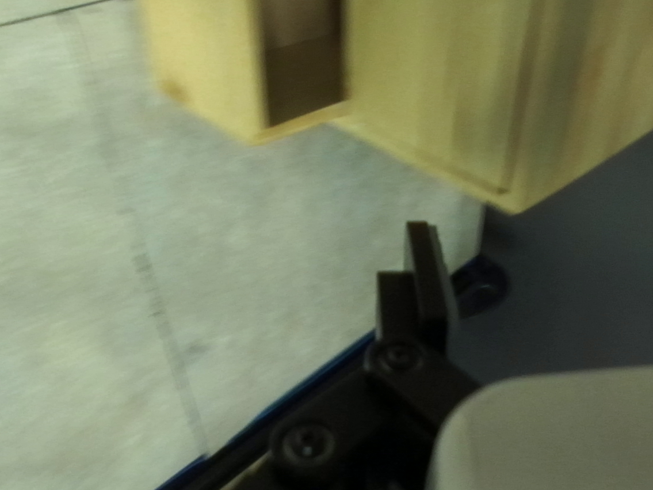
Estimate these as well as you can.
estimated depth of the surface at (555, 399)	0.077 m.
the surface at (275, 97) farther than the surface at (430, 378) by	0.129 m.
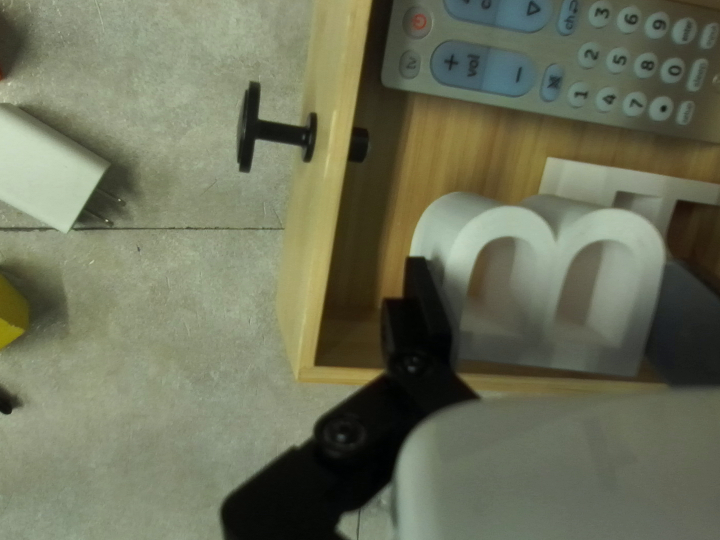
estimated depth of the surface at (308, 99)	0.202 m.
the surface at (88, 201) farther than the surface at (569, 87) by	0.049 m.
